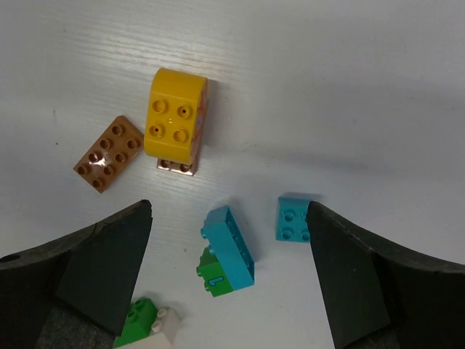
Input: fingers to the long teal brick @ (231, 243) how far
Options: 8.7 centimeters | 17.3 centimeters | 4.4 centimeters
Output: 8.7 centimeters
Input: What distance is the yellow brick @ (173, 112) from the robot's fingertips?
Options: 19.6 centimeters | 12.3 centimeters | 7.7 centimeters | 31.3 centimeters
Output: 7.7 centimeters
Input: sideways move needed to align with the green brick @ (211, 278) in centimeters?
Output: left 1.7 centimeters
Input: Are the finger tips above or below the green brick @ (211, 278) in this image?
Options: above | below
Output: above
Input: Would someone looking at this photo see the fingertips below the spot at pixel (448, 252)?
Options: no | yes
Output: no
